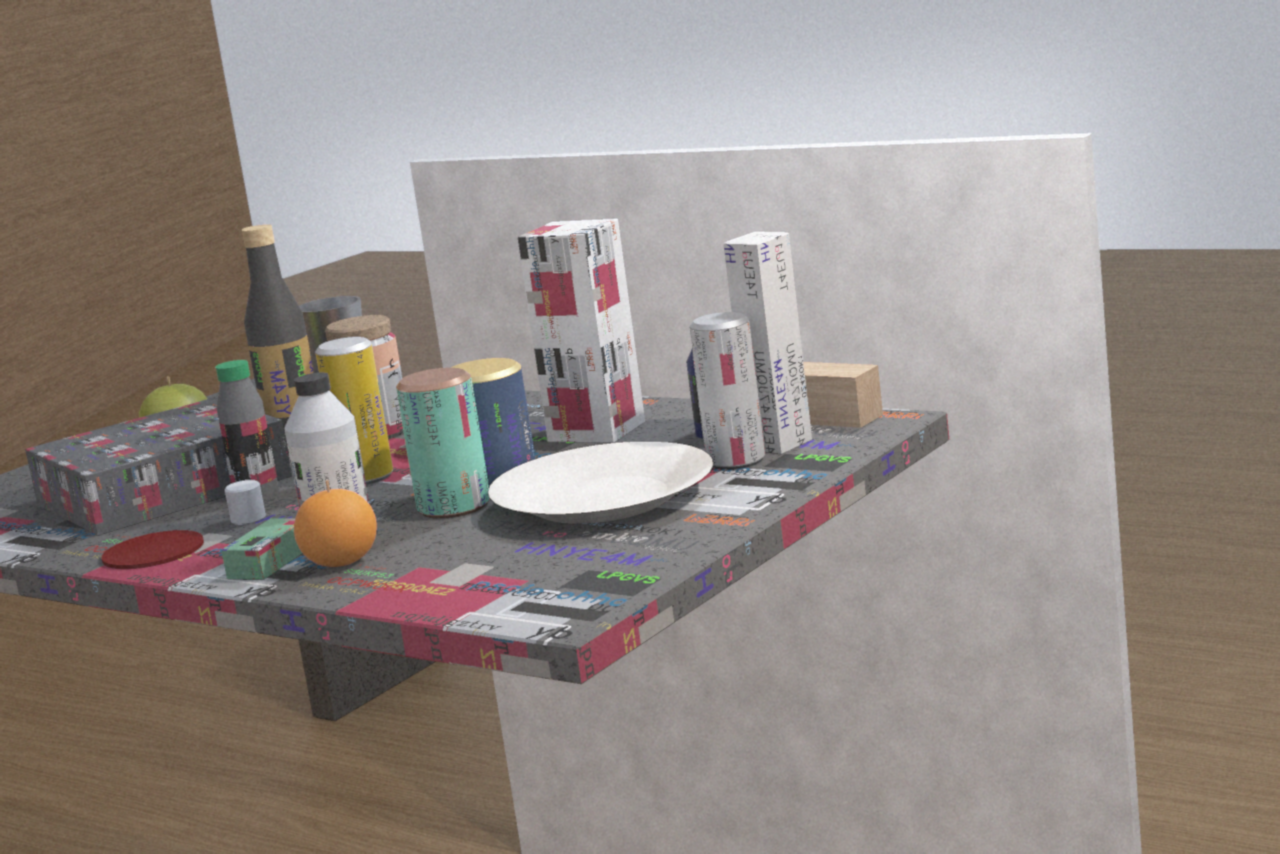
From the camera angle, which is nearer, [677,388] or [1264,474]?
[677,388]

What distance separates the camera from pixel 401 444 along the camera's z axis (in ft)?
6.554

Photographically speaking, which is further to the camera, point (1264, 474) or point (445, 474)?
point (1264, 474)

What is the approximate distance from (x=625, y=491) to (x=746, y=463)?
0.375 ft

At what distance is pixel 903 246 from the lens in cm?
221.9

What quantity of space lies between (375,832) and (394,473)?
126.0 centimetres

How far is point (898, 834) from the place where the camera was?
8.095ft

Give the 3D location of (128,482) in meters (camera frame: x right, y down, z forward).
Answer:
(-0.476, 0.052, 1.835)

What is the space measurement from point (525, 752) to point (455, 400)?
1200mm

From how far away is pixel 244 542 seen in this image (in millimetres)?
1654

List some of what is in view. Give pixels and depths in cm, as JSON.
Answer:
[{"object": "coaster", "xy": [152, 549], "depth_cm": 174.8}, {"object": "bottle", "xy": [244, 428], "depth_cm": 184.9}]

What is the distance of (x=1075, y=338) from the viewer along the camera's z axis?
2131 millimetres

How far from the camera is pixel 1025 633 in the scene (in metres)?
2.276

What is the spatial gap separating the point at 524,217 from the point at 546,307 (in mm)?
653

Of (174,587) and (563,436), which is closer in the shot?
(174,587)

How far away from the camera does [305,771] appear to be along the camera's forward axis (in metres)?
3.257

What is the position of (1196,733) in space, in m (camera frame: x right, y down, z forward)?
(0.836, 0.461, 2.966)

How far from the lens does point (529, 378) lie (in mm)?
2596
